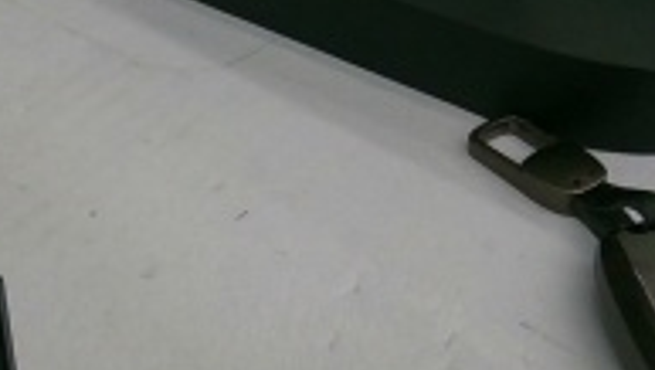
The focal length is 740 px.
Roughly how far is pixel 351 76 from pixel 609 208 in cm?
10.5

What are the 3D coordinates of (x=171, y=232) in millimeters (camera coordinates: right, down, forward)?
(-45, 14, 209)

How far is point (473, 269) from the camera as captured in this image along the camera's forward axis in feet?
0.65

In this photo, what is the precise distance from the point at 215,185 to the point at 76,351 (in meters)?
0.07

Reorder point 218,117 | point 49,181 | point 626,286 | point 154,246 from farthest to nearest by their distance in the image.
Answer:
1. point 218,117
2. point 49,181
3. point 154,246
4. point 626,286

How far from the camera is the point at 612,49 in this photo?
27.8 centimetres

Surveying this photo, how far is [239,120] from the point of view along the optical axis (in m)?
0.25

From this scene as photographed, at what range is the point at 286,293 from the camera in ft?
0.63

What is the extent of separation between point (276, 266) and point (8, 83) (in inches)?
5.36

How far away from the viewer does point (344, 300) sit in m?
0.19

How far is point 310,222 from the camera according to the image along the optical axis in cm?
21.2

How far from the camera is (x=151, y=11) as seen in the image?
304mm

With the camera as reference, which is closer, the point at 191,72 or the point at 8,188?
the point at 8,188

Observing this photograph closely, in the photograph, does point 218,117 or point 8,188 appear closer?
point 8,188

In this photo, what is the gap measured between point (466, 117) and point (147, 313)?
12.4 centimetres

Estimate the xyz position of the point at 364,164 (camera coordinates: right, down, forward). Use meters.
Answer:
(0.011, -0.006, 0.232)

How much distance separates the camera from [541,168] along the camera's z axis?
21.8 centimetres
